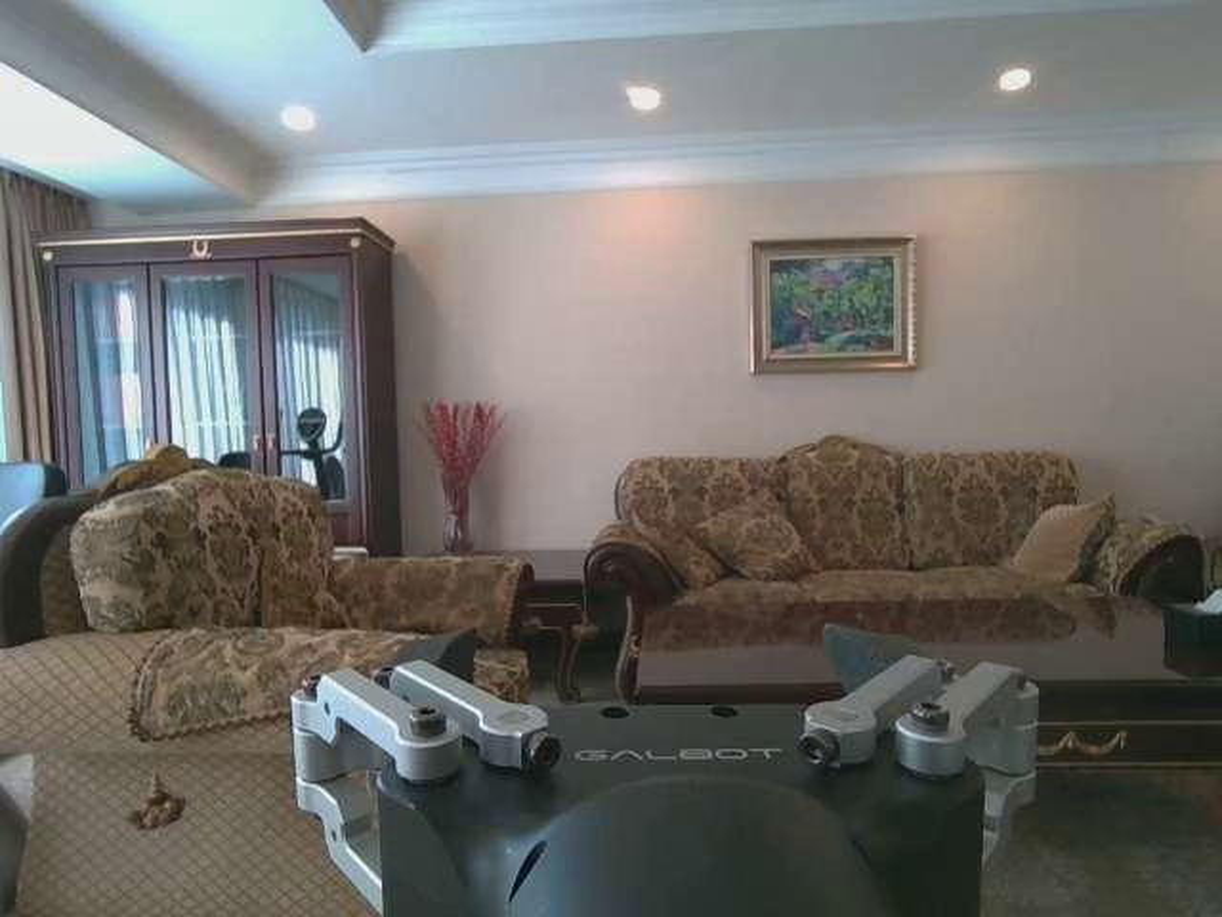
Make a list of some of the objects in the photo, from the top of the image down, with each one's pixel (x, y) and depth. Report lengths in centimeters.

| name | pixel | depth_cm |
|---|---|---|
| framed painting | [831, 304] | 363.4 |
| dark wooden cabinet | [262, 346] | 337.9 |
| blue chair | [21, 484] | 255.9 |
| patterned throw pillow | [753, 537] | 316.5 |
| glass vase | [457, 539] | 359.7 |
| patterned throw pillow | [1060, 547] | 293.3 |
| brown floral sofa | [730, 572] | 313.5 |
| wooden side table | [554, 600] | 293.0 |
| brown floral sofa | [157, 635] | 150.1 |

